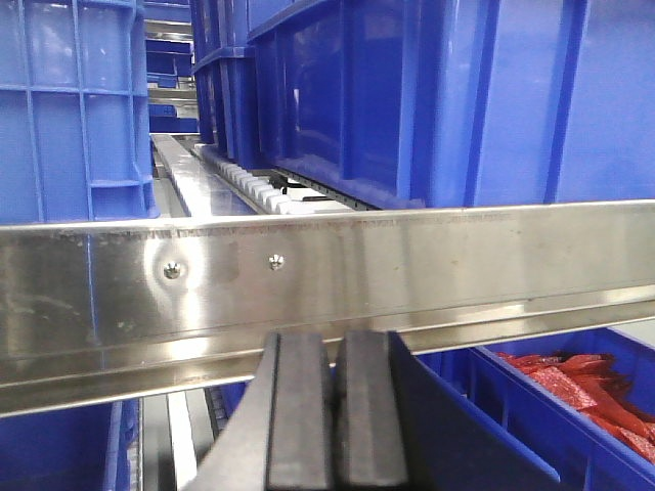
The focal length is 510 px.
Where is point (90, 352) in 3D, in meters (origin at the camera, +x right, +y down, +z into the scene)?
(-0.121, 0.062, 0.261)

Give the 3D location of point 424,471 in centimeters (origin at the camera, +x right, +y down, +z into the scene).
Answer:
(1.3, 3.2, 6.9)

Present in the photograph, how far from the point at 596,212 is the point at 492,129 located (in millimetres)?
96

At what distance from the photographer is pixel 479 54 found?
0.312 m

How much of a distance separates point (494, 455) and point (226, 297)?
8.65 inches

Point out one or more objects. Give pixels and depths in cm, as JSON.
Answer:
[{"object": "shared rail", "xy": [328, 266], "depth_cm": 29.7}]

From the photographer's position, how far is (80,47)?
0.911 ft

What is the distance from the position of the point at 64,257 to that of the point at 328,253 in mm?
136

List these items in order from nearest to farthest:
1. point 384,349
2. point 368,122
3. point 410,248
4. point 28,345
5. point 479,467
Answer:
point 479,467
point 384,349
point 28,345
point 410,248
point 368,122

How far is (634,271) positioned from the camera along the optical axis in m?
0.376

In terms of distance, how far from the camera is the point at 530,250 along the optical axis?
338 millimetres

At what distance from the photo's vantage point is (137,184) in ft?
1.030

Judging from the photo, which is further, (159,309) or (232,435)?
(159,309)

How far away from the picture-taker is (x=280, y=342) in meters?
0.106

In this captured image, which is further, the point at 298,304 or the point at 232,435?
the point at 298,304

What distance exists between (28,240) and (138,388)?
3.77 inches

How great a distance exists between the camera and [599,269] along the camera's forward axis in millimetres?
363

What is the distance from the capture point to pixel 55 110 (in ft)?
0.918
